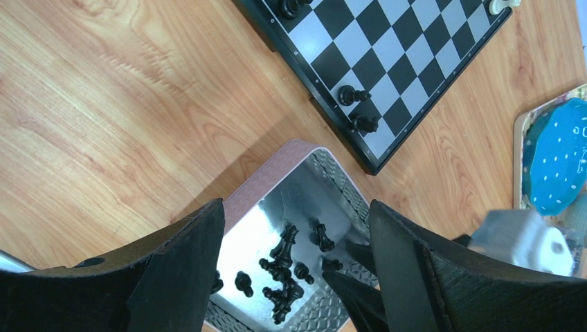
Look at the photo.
Query: Is the black pawn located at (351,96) left of the claw?
(A) No
(B) Yes
Result: A
Query: If the gripper were moved to the right, would it end up farther from the board located at (392,48)?
(A) Yes
(B) No
Result: B
